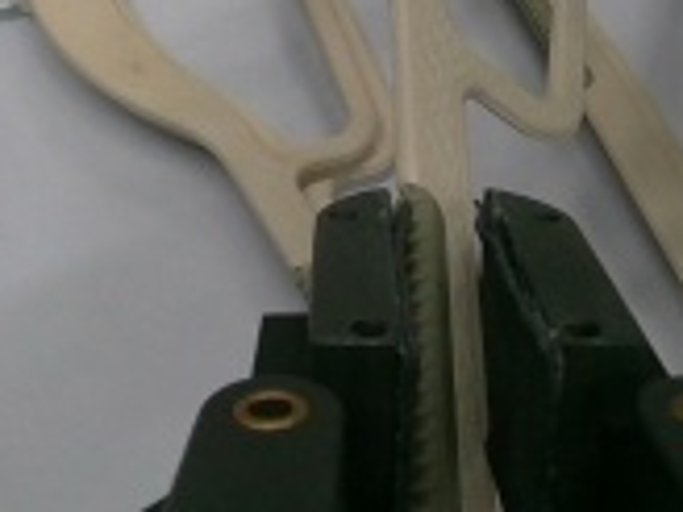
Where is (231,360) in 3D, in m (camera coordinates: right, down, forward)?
(-0.022, 0.021, 0.181)

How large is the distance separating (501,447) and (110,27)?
0.166 meters

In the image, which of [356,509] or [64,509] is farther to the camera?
[64,509]

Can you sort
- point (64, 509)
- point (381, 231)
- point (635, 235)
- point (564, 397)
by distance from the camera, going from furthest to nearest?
1. point (635, 235)
2. point (64, 509)
3. point (381, 231)
4. point (564, 397)

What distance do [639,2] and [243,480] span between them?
208mm

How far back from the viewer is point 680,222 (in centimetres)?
19.7

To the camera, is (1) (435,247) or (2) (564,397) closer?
(2) (564,397)

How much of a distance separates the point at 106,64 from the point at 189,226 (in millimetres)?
49

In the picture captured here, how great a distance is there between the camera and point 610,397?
0.253 ft

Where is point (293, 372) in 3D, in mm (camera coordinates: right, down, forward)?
(-4, 11, 84)

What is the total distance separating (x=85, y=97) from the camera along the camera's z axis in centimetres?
21.4

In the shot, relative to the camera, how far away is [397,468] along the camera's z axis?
3.15 inches

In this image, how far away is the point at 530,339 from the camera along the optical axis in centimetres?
8.2

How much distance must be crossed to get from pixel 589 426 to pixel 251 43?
0.545 ft

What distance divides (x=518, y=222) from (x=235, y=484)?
0.048 metres

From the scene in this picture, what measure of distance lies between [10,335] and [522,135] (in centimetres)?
12.0

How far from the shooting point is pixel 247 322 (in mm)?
185

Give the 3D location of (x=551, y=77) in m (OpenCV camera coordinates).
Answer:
(0.050, -0.043, 0.215)

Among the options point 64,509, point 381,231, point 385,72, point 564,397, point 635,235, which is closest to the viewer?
point 564,397

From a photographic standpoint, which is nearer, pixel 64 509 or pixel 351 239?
pixel 351 239

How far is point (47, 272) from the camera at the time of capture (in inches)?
7.50

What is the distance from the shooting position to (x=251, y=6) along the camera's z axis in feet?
0.753

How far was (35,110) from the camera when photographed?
21.2 cm
